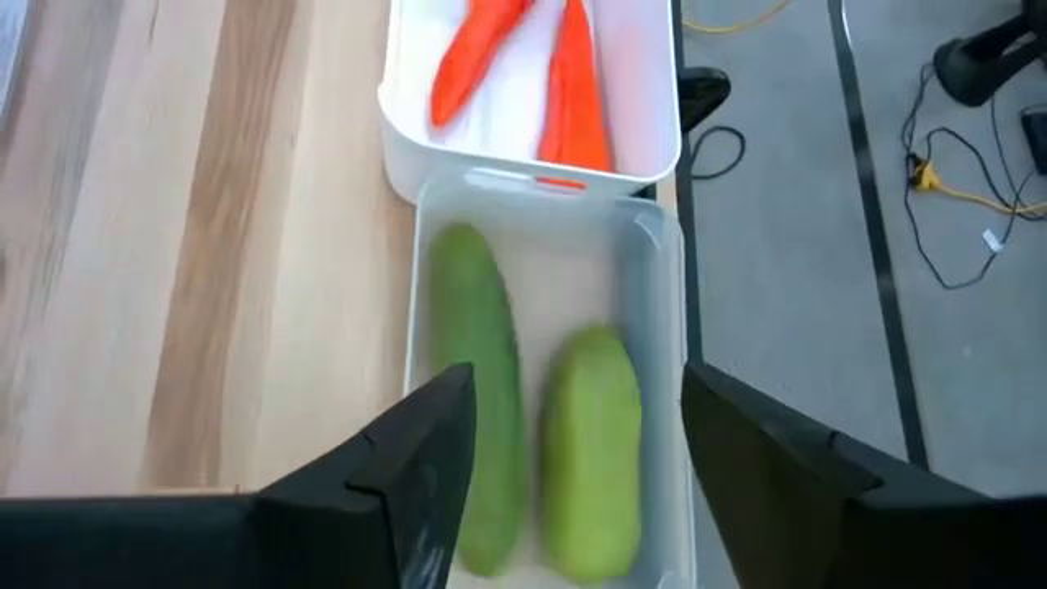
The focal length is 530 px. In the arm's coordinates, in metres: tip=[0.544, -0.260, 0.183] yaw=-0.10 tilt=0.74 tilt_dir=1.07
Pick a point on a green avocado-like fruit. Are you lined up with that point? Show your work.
Green avocado-like fruit: at (591, 411)
Where the gripper would land if lowered vertically: (435, 436)
Error right in the picture ≈ 0.066 m
Error up in the picture ≈ 0.012 m
Picture right, in the arm's axes = (cos(yaw), sin(yaw)) = (cos(-0.10), sin(-0.10)) = (0.995, -0.100)
Picture up, in the arm's axes = (-sin(yaw), cos(yaw)) = (0.100, 0.995)
Move = error right * picture right + error up * picture up = 0.066 * (0.995, -0.100) + 0.012 * (0.100, 0.995) = (0.067, 0.005) m
New position = tip + move = (0.544, -0.260) + (0.067, 0.005) = (0.611, -0.255) m
Distance to move = sqrt(0.067^2 + 0.005^2) = 0.067 m
Lined up (within 0.02 m)? 0.067 >= 0.02, so no
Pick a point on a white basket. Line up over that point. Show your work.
White basket: at (638, 54)
Where the gripper would land if lowered vertically: (435, 436)
Error right in the picture ≈ 0.091 m
Error up in the picture ≈ 0.206 m
Picture right, in the arm's axes = (cos(yaw), sin(yaw)) = (cos(-0.10), sin(-0.10)) = (0.995, -0.100)
Picture up, in the arm's axes = (-sin(yaw), cos(yaw)) = (0.100, 0.995)
Move = error right * picture right + error up * picture up = 0.091 * (0.995, -0.100) + 0.206 * (0.100, 0.995) = (0.111, 0.196) m
New position = tip + move = (0.544, -0.260) + (0.111, 0.196) = (0.655, -0.064) m
Distance to move = sqrt(0.111^2 + 0.196^2) = 0.225 m
Lined up already (within 0.02 m)? 0.225 >= 0.02, so no
